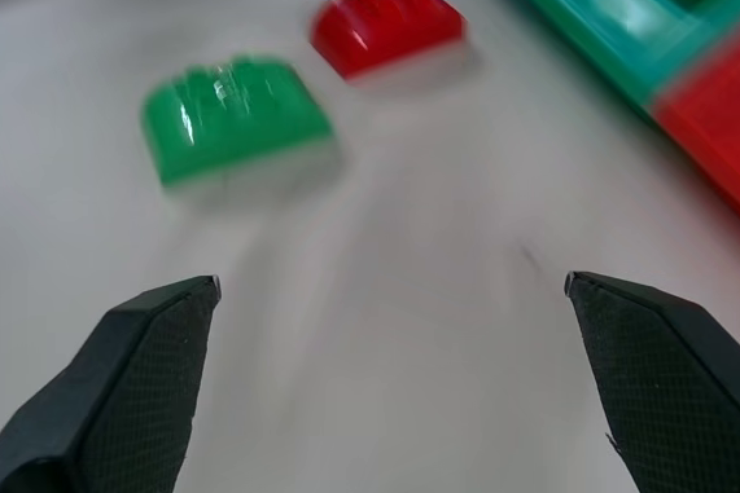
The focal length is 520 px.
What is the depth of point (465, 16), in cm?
24.1
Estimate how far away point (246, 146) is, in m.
0.175
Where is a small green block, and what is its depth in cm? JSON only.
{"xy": [220, 114], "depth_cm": 17.0}
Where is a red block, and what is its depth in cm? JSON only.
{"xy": [371, 26], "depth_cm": 20.7}
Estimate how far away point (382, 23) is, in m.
0.208
